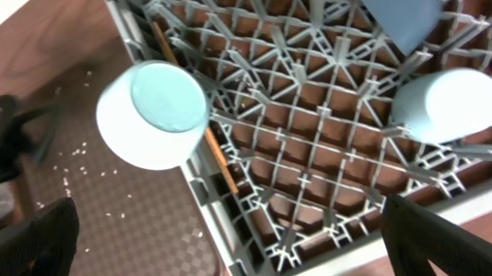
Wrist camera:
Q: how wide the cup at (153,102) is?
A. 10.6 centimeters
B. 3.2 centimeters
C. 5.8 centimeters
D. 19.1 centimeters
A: A. 10.6 centimeters
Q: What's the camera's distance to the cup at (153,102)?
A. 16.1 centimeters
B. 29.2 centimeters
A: B. 29.2 centimeters
